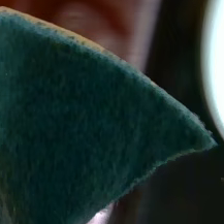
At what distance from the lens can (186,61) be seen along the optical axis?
0.231 metres

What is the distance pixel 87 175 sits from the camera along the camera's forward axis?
0.085 m

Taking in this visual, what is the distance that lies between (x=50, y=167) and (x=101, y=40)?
149 mm

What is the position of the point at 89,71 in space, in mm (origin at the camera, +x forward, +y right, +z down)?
(87, -6, -10)

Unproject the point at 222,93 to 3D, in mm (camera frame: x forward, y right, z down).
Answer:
(227, 66, -11)

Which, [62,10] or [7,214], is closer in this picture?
[7,214]

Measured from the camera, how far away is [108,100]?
0.288ft

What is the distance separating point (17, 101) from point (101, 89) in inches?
0.86

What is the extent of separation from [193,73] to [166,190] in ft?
0.256

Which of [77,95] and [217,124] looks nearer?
[77,95]

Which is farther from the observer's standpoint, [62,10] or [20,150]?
[62,10]

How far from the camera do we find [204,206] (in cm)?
24.1

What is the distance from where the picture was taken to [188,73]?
23.1cm

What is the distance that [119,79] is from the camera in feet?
0.294

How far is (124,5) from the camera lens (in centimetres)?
22.2

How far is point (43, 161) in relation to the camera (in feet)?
0.267
